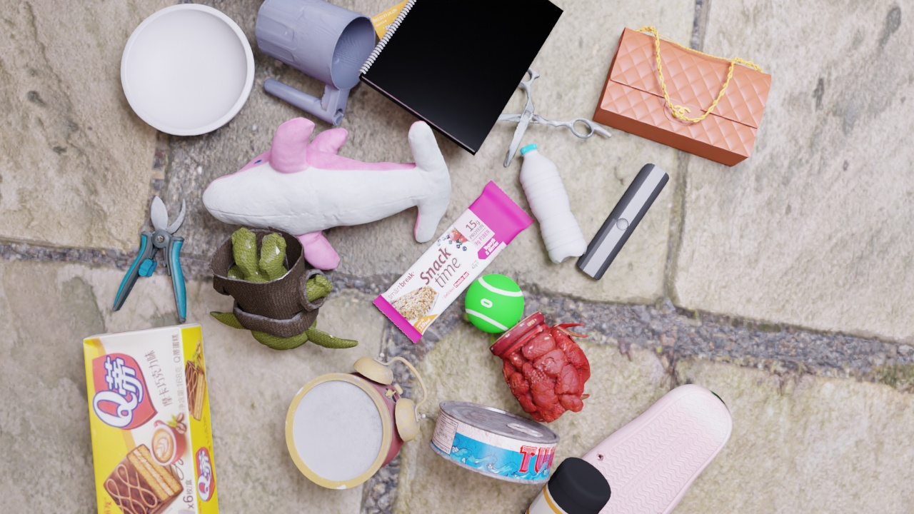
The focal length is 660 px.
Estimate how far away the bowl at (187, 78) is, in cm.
75.0
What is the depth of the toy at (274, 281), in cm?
69.4
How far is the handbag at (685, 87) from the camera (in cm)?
73.7
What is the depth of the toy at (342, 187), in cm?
72.2
